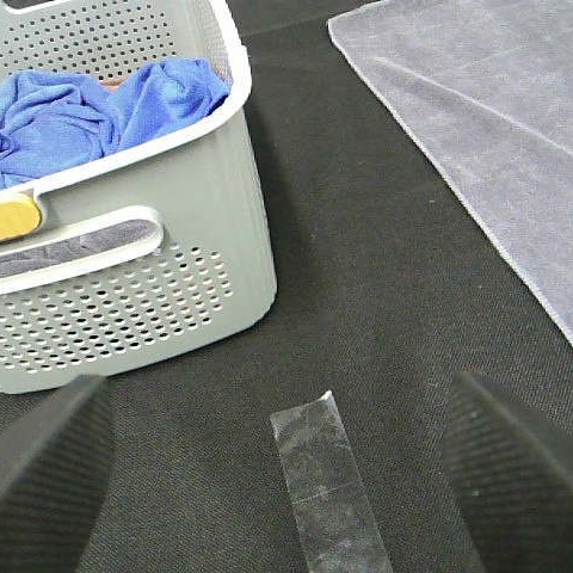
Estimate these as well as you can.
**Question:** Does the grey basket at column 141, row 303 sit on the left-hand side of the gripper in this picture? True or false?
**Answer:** True

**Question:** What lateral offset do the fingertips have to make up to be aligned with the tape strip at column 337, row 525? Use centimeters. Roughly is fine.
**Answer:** Right by 4 centimeters

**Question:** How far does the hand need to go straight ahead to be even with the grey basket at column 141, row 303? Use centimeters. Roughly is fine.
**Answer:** ~24 centimeters

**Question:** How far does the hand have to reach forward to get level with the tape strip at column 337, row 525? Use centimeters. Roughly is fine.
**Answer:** ~17 centimeters

